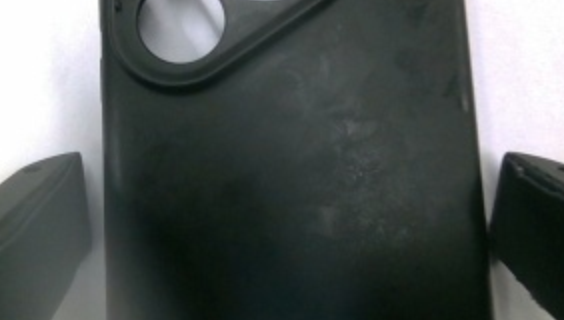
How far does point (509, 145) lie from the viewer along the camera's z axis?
104mm

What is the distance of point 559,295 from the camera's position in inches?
3.06

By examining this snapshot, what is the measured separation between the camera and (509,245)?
0.087 meters

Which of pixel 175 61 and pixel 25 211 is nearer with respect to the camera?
pixel 25 211

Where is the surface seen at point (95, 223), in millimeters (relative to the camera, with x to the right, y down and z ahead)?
(-38, 13, 87)

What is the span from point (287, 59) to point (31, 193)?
5.3 cm

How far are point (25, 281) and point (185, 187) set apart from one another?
0.034 m

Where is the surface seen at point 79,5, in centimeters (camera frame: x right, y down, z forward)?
(-4.8, -3.7, 9.7)

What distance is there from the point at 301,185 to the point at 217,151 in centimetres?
1.8

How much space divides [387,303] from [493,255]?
24 millimetres

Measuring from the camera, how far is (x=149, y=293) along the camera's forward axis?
0.087 metres

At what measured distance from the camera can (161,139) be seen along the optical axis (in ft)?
0.284

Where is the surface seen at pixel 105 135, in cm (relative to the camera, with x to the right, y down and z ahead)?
(-3.7, -0.5, 8.8)

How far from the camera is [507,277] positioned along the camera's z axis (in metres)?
0.092

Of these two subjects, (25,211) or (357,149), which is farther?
(357,149)

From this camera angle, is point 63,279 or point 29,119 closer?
point 63,279

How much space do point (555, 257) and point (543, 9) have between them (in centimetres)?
6.2

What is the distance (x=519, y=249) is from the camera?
8.5 centimetres

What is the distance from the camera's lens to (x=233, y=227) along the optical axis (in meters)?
0.087

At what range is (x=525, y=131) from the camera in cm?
10.5
